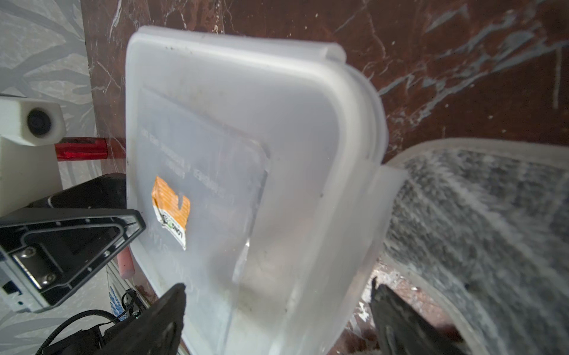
how far is the hand from the grey cloth located at (477, 238) at the finger tips
(in millimetres) Digits only.
91

